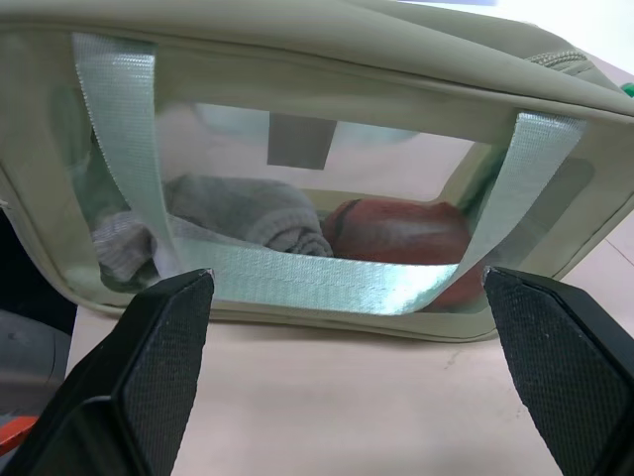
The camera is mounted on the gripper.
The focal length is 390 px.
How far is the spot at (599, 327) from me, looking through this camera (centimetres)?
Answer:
The spot at (599, 327) sits about 6.7 cm away.
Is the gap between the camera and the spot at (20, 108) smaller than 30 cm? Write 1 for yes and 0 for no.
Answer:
1
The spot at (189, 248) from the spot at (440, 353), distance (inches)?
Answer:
Around 5.8 in.
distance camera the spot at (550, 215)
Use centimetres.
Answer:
It's about 15.5 cm away.
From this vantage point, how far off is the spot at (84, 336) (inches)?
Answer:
The spot at (84, 336) sits about 8.1 in away.
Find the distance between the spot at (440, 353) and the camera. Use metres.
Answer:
Maybe 0.220 m.
